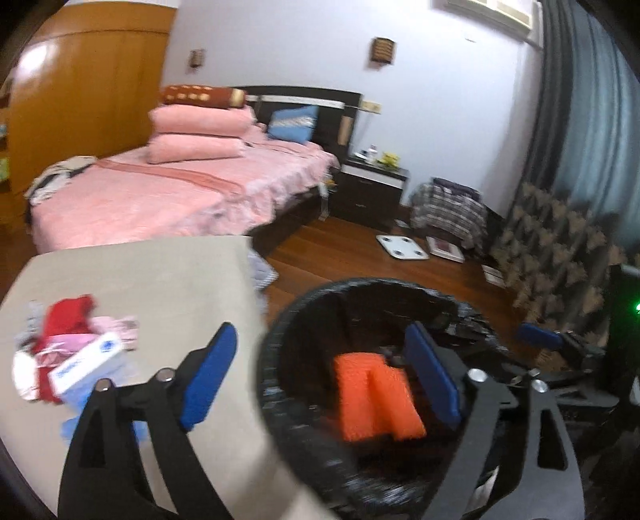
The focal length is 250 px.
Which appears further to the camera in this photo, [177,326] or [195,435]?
[177,326]

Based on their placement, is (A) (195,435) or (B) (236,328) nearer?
(A) (195,435)

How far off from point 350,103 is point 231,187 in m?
1.457

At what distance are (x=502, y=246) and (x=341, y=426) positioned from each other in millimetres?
1870

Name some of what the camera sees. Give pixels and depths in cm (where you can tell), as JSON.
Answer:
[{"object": "beige table", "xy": [159, 288], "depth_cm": 31.2}, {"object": "patterned curtain", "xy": [560, 256]}, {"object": "orange foam net", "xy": [376, 395]}, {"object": "black-bagged trash bin", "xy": [380, 282], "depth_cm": 38.3}]

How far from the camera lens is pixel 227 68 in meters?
1.902

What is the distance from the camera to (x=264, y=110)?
6.459ft

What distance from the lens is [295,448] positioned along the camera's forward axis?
158 millimetres

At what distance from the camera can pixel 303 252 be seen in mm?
1415

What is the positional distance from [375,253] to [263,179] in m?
0.833

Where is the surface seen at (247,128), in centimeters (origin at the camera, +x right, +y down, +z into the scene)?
(-43.1, -78.2, 123.0)

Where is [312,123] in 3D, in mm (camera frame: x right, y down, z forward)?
(-79, -1108, 1741)

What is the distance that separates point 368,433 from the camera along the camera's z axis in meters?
0.282

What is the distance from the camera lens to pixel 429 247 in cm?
172.0

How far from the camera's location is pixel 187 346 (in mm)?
247

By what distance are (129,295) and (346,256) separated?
1254 millimetres

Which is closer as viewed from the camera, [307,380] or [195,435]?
[195,435]

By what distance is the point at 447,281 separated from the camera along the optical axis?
55.35 inches
